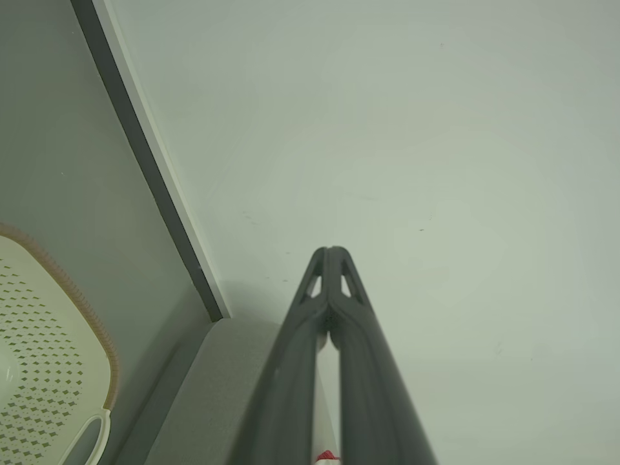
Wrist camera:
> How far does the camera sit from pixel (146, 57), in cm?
Its depth is about 54.6 cm.
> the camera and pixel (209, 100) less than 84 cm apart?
Yes.
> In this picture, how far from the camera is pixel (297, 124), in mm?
Depth: 565 mm.
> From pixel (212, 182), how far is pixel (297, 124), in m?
Somewhere around 0.216 m.
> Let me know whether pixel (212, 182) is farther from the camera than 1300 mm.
No.
